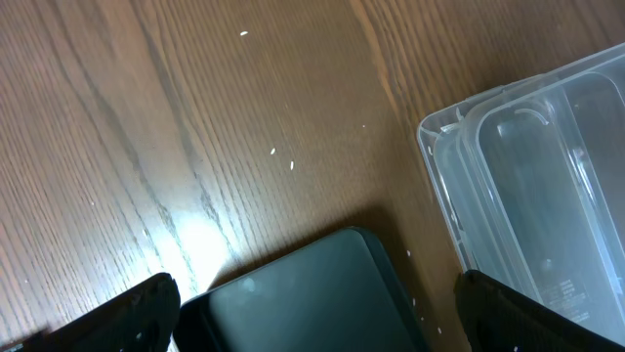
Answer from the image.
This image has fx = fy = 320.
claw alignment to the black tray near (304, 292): Left: 0.009 m and down: 0.154 m
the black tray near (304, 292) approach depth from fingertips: 0.146 m
